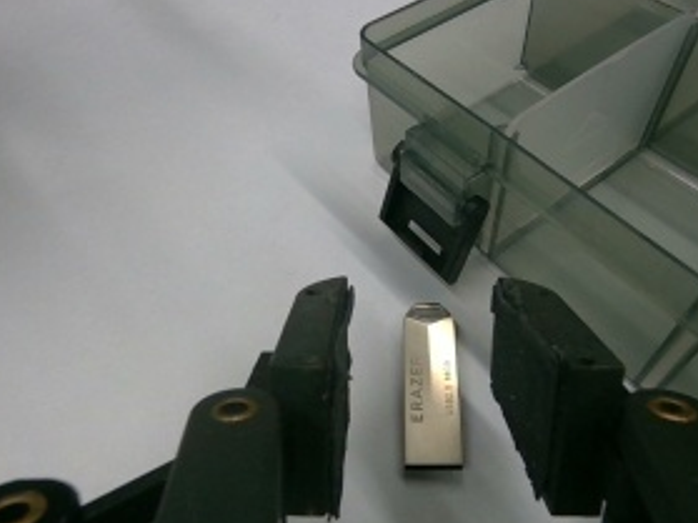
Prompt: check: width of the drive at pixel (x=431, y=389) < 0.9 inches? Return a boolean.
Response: true

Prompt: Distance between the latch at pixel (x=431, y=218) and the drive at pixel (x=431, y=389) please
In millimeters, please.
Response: 39 millimeters

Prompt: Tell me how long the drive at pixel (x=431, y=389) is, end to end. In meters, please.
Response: 0.037 meters

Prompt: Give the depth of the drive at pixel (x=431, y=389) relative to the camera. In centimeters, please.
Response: 11.8 centimeters

